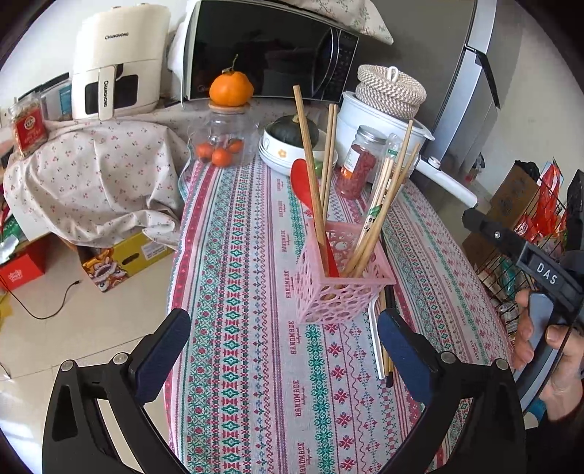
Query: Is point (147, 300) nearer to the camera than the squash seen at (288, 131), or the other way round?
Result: The squash seen at (288, 131) is closest.
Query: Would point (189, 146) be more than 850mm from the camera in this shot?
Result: no
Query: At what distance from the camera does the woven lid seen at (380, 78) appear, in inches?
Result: Maybe 12.2in.
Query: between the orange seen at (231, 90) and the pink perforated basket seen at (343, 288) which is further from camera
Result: I think the orange.
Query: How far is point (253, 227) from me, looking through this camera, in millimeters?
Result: Point (253, 227) sits about 332mm away.
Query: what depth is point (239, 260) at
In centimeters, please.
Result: Maybe 29.4cm.
